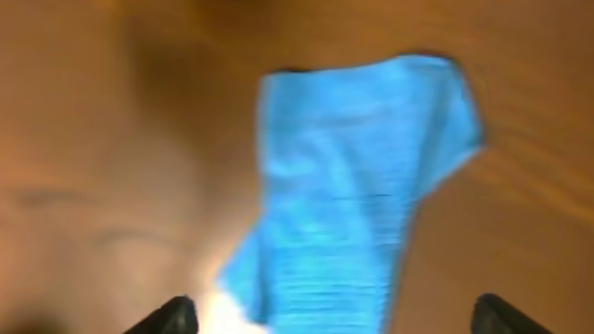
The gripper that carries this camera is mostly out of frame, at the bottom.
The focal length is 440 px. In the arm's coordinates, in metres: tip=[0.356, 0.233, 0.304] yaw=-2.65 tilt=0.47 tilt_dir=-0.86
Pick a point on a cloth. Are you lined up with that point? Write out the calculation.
Cloth: pixel (373, 128)
Going straight down, the gripper lands at: (368, 216)
Error right in the picture ≈ 0.005 m
Error up in the picture ≈ 0.083 m
Picture right, in the arm's axes = (cos(yaw), sin(yaw)) = (cos(-2.65), sin(-2.65)) = (-0.882, -0.472)
Picture up, in the arm's axes = (-sin(yaw), cos(yaw)) = (0.472, -0.882)
Move = error right · picture right + error up · picture up = 0.005 · (-0.882, -0.472) + 0.083 · (0.472, -0.882) = (0.035, -0.076) m
Goal = tip + move = (0.356, 0.233) + (0.035, -0.076) = (0.391, 0.157) m
Length of the move = √(0.035² + (-0.076)²) = 0.084 m
Lined up (within 0.02 m)? 0.084 ≥ 0.02, so no
